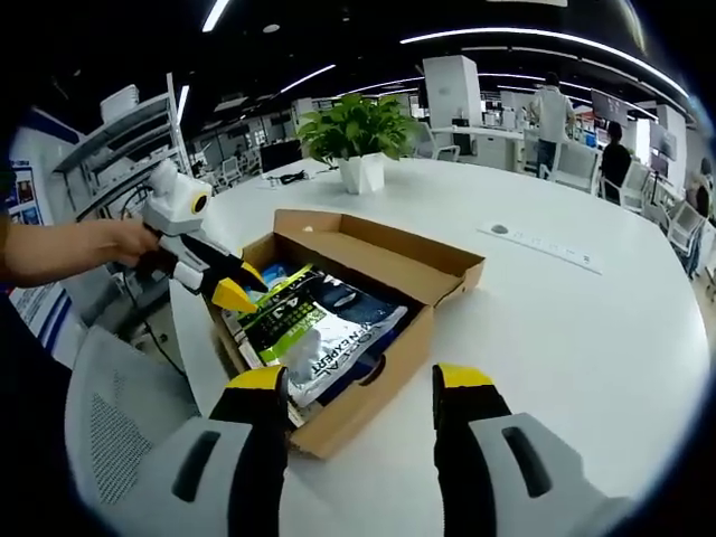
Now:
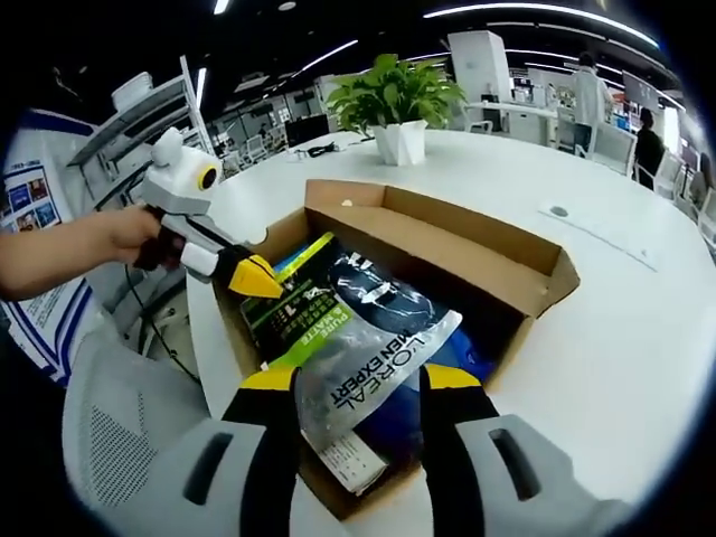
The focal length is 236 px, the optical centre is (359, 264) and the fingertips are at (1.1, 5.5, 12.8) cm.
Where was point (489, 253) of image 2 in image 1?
[419, 266]
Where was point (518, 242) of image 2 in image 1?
[442, 255]
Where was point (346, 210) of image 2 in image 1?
[307, 235]
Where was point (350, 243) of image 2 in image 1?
[311, 261]
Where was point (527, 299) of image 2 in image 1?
[430, 293]
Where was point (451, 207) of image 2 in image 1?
[393, 231]
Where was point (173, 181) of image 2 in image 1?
[172, 210]
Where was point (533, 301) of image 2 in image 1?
[435, 294]
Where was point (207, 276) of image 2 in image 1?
[195, 290]
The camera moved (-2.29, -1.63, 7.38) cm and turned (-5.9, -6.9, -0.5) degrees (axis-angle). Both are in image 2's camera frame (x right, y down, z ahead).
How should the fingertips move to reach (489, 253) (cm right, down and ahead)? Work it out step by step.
In image 1: (419, 266)
Lens distortion: too large to triangulate
Depth by eye ~ 25.1 cm
Right of the camera ~ 15.5 cm
Down from the camera ~ -1.3 cm
Offset = (right, down, depth) - fingertips = (15.5, -1.3, 25.1) - (1.1, 5.5, 12.8) = (14.4, -6.8, 12.3) cm
Is that point where the fingertips would close? no
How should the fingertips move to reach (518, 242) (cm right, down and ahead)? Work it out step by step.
In image 1: (442, 255)
Lens distortion: too large to triangulate
Depth by eye ~ 23.9 cm
Right of the camera ~ 19.4 cm
Down from the camera ~ -2.7 cm
Offset = (right, down, depth) - fingertips = (19.4, -2.7, 23.9) - (1.1, 5.5, 12.8) = (18.3, -8.2, 11.1) cm
Is that point where the fingertips would close? no
